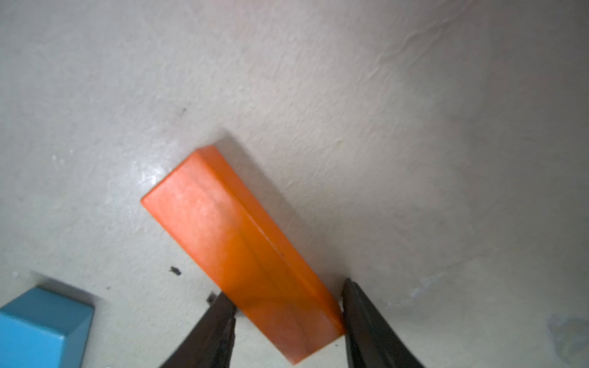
Query: Should the end effector go left or right so it's aligned with the orange block at (201, 203)?
A: right
B: left
Result: B
